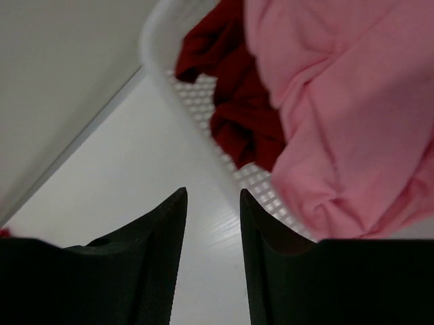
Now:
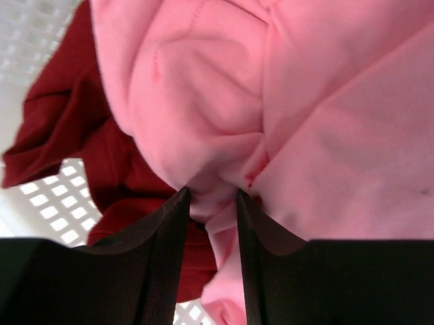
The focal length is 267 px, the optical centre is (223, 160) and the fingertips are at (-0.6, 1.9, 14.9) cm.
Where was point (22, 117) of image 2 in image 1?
[182, 47]
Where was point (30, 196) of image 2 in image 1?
[179, 91]
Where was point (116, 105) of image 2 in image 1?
[251, 33]
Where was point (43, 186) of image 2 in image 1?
[185, 88]
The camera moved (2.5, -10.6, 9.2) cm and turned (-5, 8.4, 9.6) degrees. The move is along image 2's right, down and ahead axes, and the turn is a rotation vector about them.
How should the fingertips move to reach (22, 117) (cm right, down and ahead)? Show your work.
Same point in image 1: (182, 47)
Lens distortion: small
With the camera's turn undone = (182, 47) rotated by (5, -8.4, -9.6) degrees = (116, 26)
Disparity in x = 116 - 22 = 94 px
Pixels from centre = 116 - 223 = -107 px
Depth = (focal length × move right - pixels from centre × move ahead) / disparity = (267 × 2.5 - (-107) × 9.2) / 94 = (667.5 - (-984.4)) / 94 = 1651.9 / 94 = 17.6 cm
Right of the camera ≈ -13.4 cm
Down from the camera ≈ -2.9 cm
From the fingertips = (right, down, depth) - fingertips = (-13.4, -2.9, 17.6) - (-0.6, 1.9, 14.9) = (-12.8, -4.8, 2.7) cm
If I closed now, would that point be between the fingertips? no
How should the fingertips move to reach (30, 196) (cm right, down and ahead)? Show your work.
Same point in image 1: (179, 91)
Lens distortion: small
With the camera's turn undone = (179, 91) rotated by (5, -8.4, -9.6) degrees = (122, 75)
Disparity in y = 75 - 196 = -121 px
Pixels from centre = 75 - 160 = -85 px
Depth = (focal length × move down - pixels from centre × move ahead) / disparity = (267 × (-10.6) - (-85) × 9.2) / (-121) = (-2830.2 - (-782)) / (-121) = -2048.2 / (-121) = 16.9 cm
Right of the camera ≈ -12.4 cm
Down from the camera ≈ 2.3 cm
From the fingertips = (right, down, depth) - fingertips = (-12.4, 2.3, 16.9) - (-0.6, 1.9, 14.9) = (-11.8, 0.4, 2.0) cm
If I closed now, would that point be between the fingertips? no
